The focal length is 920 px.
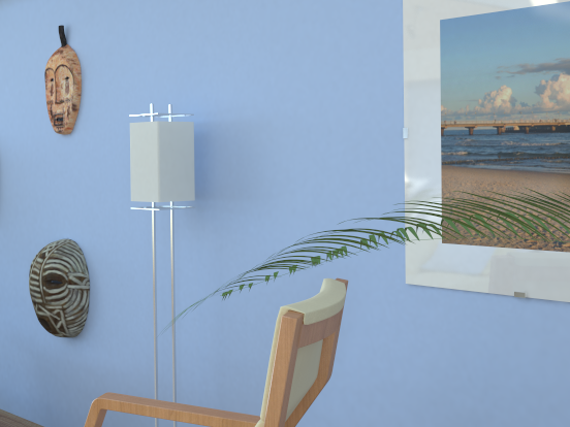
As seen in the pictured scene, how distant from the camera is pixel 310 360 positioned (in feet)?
7.58

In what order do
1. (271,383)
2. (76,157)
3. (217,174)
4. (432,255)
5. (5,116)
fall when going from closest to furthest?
1. (271,383)
2. (432,255)
3. (217,174)
4. (76,157)
5. (5,116)

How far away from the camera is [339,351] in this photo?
3.12m

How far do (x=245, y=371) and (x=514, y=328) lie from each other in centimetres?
114

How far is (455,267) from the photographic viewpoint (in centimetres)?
278

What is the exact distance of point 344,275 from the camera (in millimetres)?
3087

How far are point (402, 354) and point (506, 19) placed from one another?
1.07 metres

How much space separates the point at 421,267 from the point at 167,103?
53.5 inches

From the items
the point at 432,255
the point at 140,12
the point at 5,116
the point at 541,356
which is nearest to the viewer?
the point at 541,356

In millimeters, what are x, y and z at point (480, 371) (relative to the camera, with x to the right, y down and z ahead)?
(565, 459, 2749)

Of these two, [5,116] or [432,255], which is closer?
[432,255]

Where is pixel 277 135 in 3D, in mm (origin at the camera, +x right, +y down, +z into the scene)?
(-28, -278, 3265)

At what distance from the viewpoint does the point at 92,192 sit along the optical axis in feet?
13.4

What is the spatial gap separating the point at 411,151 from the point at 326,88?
41 cm

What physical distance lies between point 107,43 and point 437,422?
7.04ft

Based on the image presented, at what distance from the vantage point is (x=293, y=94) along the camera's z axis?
3202mm

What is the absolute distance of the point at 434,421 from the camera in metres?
2.87

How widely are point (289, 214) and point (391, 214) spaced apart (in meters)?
0.44

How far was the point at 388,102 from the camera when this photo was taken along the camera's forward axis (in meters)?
2.92

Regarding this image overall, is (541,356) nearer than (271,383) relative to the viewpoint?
No

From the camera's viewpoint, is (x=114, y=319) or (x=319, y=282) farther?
(x=114, y=319)

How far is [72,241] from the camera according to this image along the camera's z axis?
13.8ft

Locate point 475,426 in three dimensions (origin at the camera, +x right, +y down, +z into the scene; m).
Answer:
(0.55, 0.62, 2.77)
